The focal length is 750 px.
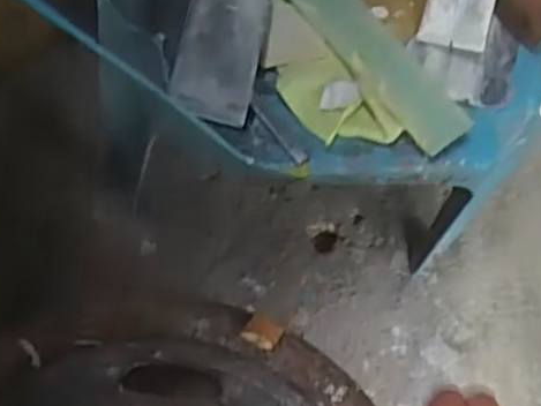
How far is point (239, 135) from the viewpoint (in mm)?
651

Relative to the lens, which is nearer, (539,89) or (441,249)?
(539,89)

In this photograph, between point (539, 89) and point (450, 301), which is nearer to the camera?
point (539, 89)

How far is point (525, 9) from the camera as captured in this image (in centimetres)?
64.9

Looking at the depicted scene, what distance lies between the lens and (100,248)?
38.95 inches

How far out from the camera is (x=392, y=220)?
104.2 cm

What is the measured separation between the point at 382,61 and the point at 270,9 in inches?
4.59

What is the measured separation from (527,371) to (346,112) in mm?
533

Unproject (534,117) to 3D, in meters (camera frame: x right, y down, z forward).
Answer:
(0.231, -0.075, 0.670)

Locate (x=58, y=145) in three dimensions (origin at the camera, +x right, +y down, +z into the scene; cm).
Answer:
(-30.1, -8.1, 104.7)

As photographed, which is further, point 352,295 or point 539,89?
point 352,295

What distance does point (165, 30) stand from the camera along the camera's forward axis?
685 millimetres

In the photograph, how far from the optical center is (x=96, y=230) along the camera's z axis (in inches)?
38.94

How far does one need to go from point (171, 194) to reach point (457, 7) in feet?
1.648

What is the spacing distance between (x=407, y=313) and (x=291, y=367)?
0.270 meters

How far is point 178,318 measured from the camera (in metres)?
0.832

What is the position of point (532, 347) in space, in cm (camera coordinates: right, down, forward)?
(34.8, 19.3, 100.6)

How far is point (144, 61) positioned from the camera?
66.4cm

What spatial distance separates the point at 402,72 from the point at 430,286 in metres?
0.449

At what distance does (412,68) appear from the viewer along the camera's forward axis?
25.38 inches

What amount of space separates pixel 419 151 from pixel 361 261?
40.6cm
